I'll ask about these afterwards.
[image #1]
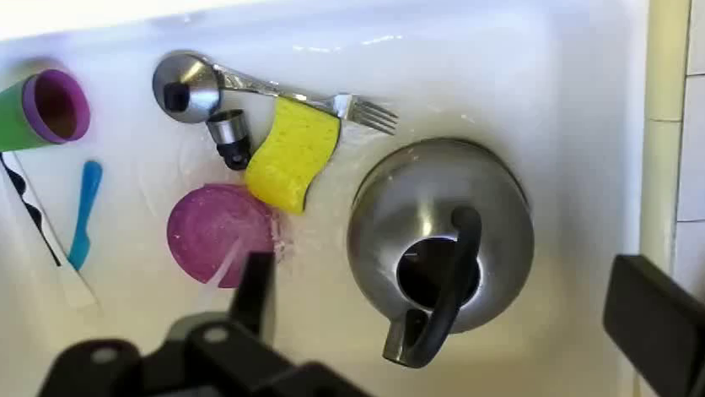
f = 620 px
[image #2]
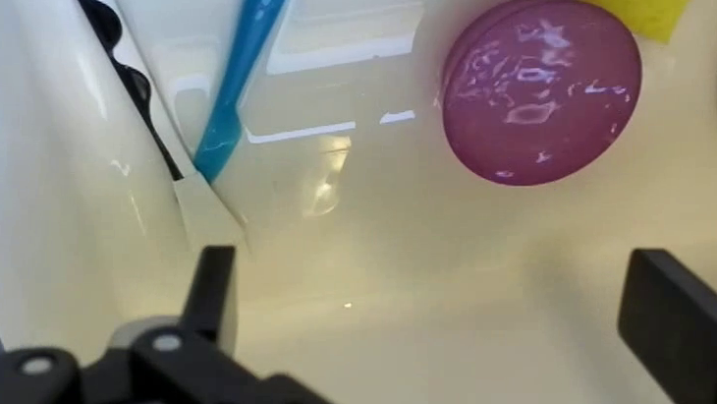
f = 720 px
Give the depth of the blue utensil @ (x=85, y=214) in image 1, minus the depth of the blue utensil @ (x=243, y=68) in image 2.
11.2in.

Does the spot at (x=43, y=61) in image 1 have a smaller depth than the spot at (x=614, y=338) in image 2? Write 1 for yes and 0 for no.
0

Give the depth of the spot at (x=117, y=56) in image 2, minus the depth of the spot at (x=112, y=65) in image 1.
-9.4in.

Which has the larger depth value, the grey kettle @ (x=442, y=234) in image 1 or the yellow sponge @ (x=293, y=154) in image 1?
The yellow sponge.

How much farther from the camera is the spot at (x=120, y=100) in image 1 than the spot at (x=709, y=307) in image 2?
21.1in.

